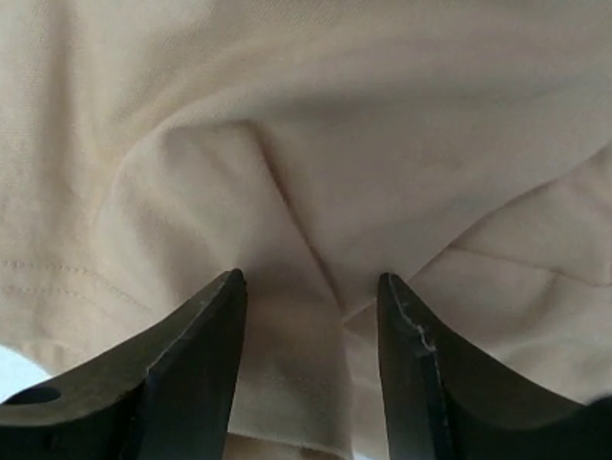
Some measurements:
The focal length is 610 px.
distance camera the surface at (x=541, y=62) I'd estimate 12.2 cm.
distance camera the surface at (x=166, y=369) I'd estimate 8.8 cm.
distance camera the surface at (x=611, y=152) I'd estimate 12.9 cm.
